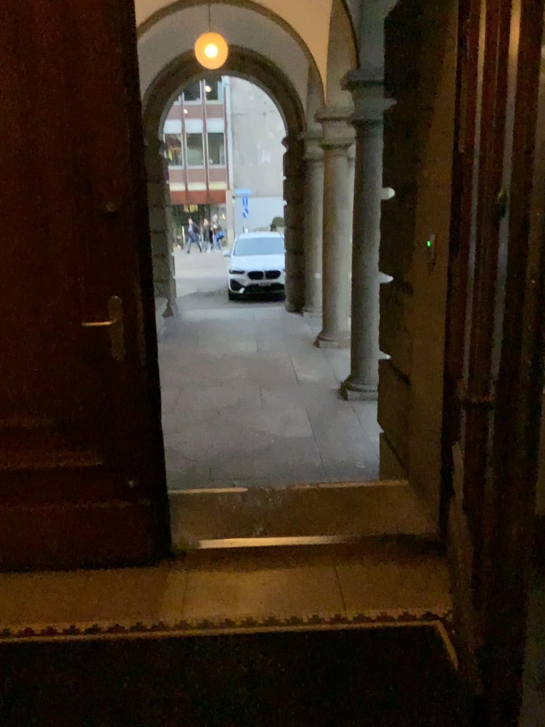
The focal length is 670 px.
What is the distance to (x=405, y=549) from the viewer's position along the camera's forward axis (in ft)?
9.25

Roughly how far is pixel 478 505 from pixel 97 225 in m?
1.63

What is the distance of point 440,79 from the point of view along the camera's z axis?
2576 millimetres

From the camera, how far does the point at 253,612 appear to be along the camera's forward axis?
2.43 m

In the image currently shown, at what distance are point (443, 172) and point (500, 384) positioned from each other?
1.47m

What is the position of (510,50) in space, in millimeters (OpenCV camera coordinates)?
(470, -618, 1335)

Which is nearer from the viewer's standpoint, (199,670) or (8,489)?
(199,670)

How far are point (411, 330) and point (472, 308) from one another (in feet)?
3.87

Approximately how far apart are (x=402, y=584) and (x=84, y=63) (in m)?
2.22

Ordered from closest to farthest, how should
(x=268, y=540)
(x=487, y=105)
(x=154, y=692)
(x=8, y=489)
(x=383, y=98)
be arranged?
(x=487, y=105), (x=154, y=692), (x=8, y=489), (x=268, y=540), (x=383, y=98)

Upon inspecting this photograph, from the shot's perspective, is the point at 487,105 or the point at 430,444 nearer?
the point at 487,105

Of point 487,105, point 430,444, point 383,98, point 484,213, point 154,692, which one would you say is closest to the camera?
point 487,105

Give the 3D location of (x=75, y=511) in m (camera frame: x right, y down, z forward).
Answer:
(-0.80, 0.60, 2.72)

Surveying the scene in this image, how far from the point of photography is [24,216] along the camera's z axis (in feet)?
8.08

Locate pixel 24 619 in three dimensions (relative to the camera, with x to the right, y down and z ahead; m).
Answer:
(-0.89, 0.92, 2.41)

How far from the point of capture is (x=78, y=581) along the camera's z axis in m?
2.64

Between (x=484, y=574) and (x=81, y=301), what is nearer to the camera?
(x=484, y=574)

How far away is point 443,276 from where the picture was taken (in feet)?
7.76

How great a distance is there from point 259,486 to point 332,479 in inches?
15.5

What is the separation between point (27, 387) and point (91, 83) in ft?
3.81

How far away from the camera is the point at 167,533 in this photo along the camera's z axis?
2900 mm

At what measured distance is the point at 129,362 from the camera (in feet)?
8.49

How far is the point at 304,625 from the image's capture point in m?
2.35
